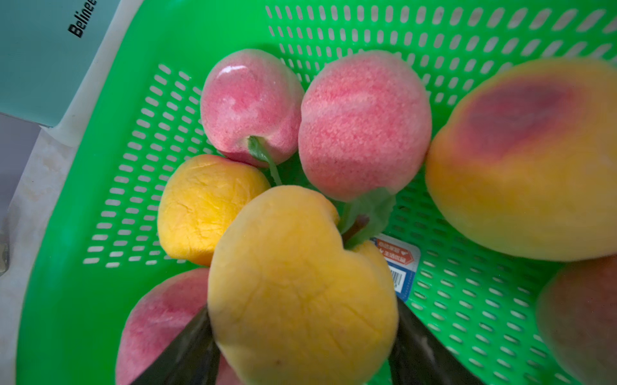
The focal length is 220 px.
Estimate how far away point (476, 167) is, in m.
0.09
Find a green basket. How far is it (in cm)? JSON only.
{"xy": [103, 261], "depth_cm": 14.3}
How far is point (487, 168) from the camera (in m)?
0.09
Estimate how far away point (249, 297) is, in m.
0.07
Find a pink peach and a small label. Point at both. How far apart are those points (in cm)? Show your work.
Pink peach: at (365, 127), depth ≈ 9.7 cm
Small label: at (401, 254), depth ≈ 14.4 cm
Difference across the image ≈ 7.7 cm
Depth difference = 14.4 − 9.7 = 4.7 cm
Straight-line distance = √(difference across the image² + depth difference²) = √(7.7² + 4.7²) = 9.0 cm
